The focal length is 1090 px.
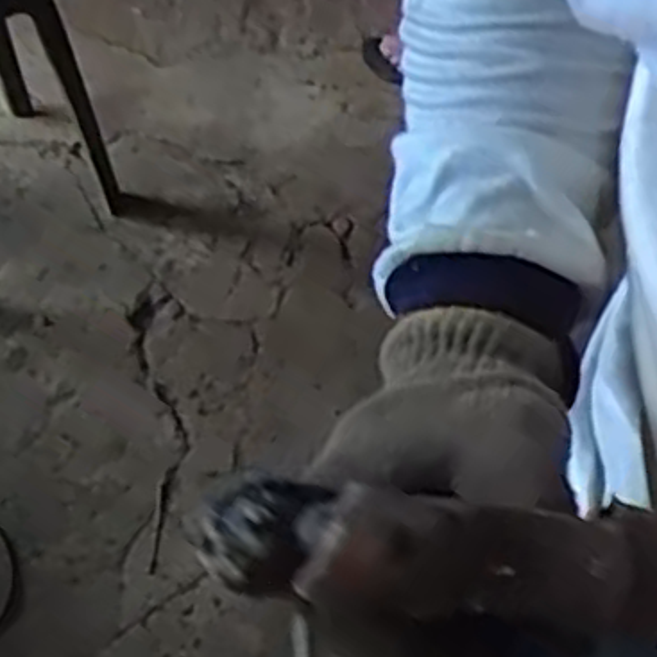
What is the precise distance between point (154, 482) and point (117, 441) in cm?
7.9

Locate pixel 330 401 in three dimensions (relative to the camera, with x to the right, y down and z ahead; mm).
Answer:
(2, 95, 1407)

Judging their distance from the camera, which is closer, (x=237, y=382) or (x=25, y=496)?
(x=25, y=496)

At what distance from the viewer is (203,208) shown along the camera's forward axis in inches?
64.83

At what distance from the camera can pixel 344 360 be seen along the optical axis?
1.447 metres

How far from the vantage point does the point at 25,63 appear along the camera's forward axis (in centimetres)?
174.0

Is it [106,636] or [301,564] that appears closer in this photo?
[301,564]

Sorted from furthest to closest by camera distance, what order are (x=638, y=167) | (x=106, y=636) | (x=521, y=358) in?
(x=106, y=636)
(x=521, y=358)
(x=638, y=167)

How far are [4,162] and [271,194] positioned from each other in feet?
1.472

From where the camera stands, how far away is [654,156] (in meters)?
0.327

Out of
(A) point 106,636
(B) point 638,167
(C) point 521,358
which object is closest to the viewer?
(B) point 638,167

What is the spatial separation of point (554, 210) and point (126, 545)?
1006mm

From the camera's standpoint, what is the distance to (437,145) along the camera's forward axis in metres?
0.399

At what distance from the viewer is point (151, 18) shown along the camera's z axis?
1.931 metres

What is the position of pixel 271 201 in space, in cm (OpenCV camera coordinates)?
(-8.8, -19.5, 166.2)

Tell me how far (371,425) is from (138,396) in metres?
1.118

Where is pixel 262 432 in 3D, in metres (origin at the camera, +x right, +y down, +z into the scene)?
(-0.086, 0.134, 1.404)

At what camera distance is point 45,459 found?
135.7 centimetres

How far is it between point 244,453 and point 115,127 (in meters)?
0.601

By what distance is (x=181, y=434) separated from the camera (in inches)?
55.17

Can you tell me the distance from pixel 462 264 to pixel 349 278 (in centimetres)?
118.5

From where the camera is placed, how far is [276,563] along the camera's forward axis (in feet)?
0.703

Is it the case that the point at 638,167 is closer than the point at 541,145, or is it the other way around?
the point at 638,167
